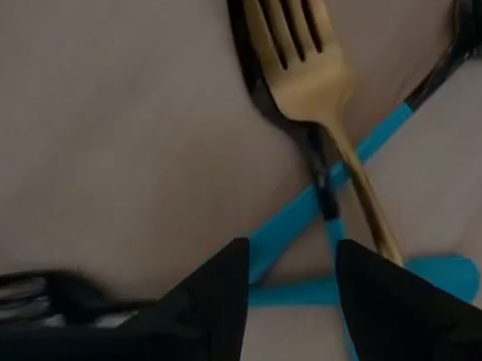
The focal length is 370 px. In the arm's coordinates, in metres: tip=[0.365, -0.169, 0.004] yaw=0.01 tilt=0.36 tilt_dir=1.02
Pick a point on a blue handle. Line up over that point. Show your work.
Blue handle: pixel (290, 292)
Spot straight below the gripper: (292, 253)
Gap right in the image ~ -0.001 m
Gap up in the image ~ -0.011 m
Image right, in the arm's axes = (cos(yaw), sin(yaw)) = (cos(0.01), sin(0.01)) = (1.000, 0.010)
Image up, in the arm's axes = (-sin(yaw), cos(yaw)) = (-0.010, 1.000)
Move = gap right * image right + gap up * image up = -0.001 * (1.000, 0.010) + (-0.011) * (-0.010, 1.000) = (-0.001, -0.011) m
Target = tip + move = (0.365, -0.169) + (-0.001, -0.011) = (0.364, -0.180) m
Length of the move = sqrt((-0.001)**2 + (-0.011)**2) = 0.011 m
Lined up before the move (within 0.02 m)? 0.011 < 0.02, so yes
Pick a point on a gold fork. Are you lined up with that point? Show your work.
Gold fork: pixel (296, 52)
Spot straight below the gripper: (292, 253)
Gap right in the image ~ 0.000 m
Gap up in the image ~ 0.060 m
Image right, in the arm's axes = (cos(yaw), sin(yaw)) = (cos(0.01), sin(0.01)) = (1.000, 0.010)
Image up, in the arm's axes = (-sin(yaw), cos(yaw)) = (-0.010, 1.000)
Move = gap right * image right + gap up * image up = 0.000 * (1.000, 0.010) + 0.060 * (-0.010, 1.000) = (-0.001, 0.060) m
Target = tip + move = (0.365, -0.169) + (-0.001, 0.060) = (0.364, -0.109) m
Length of the move = sqrt((-0.001)**2 + 0.060**2) = 0.060 m
Lined up (within 0.02 m)? 0.060 >= 0.02, so no
